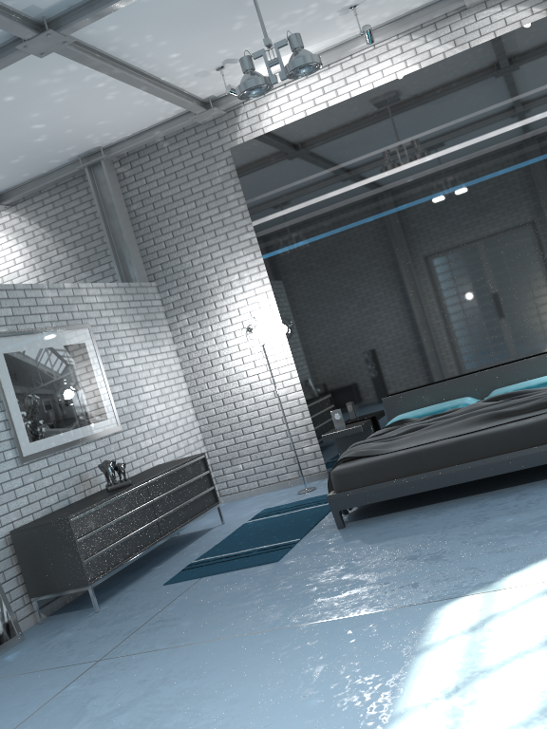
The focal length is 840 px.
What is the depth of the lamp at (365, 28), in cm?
721.7
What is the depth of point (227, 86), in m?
7.601
